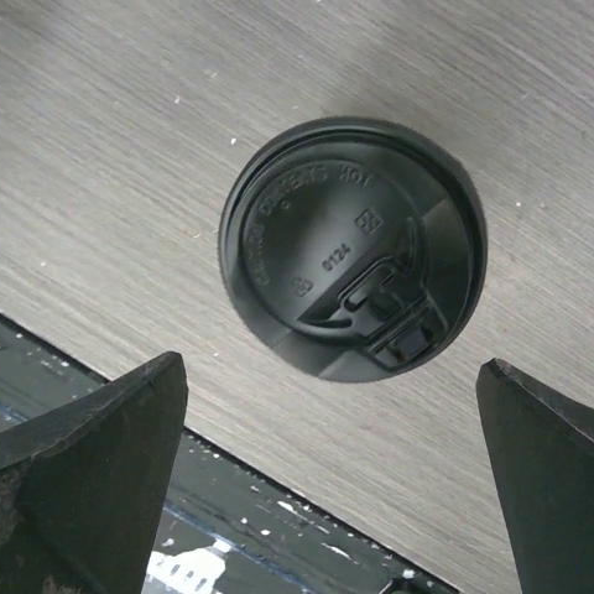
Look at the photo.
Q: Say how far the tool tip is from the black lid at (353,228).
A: about 4.4 cm
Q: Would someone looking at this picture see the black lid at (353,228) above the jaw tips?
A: yes
